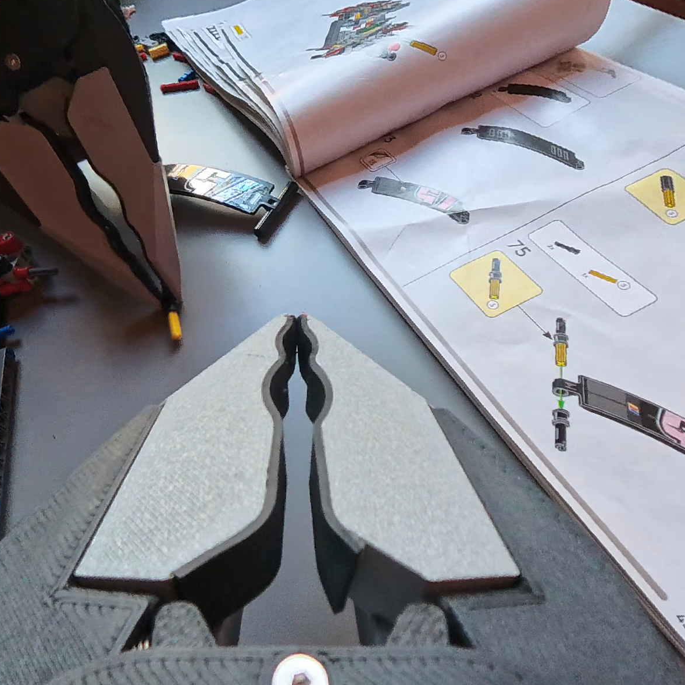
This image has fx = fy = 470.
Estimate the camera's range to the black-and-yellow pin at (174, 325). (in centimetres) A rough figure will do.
22 centimetres or so.
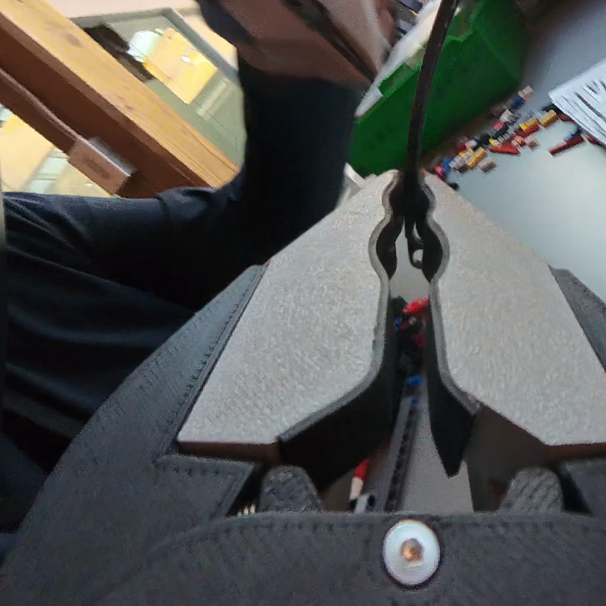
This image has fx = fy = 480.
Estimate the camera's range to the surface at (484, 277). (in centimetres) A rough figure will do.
9 centimetres or so.
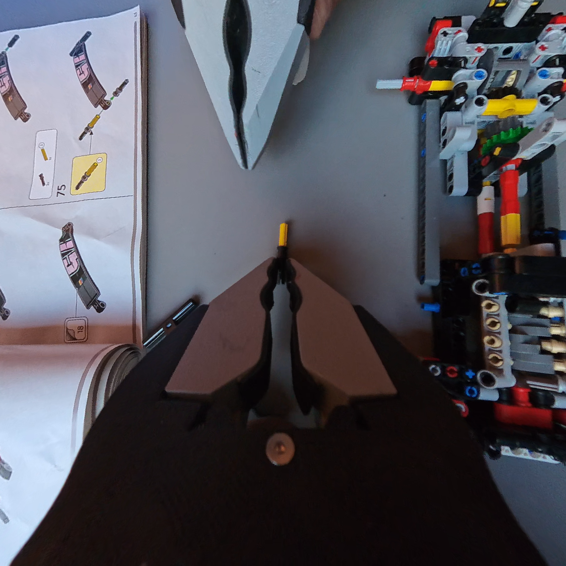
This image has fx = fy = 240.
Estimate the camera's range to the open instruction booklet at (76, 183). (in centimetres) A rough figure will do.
17 centimetres or so.
